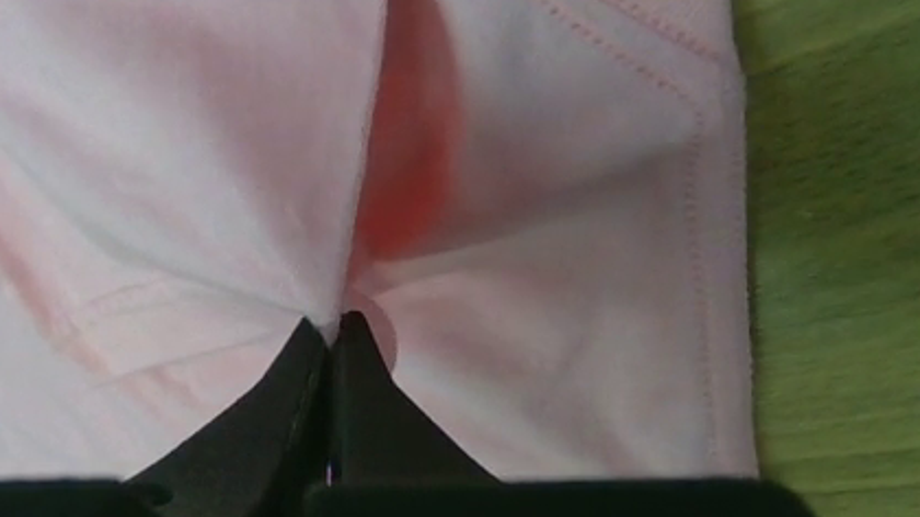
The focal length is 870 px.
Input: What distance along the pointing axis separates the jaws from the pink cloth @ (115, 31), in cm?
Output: About 7.7cm, forward only.
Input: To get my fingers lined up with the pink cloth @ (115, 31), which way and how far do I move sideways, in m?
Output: Approximately 0.051m to the left.
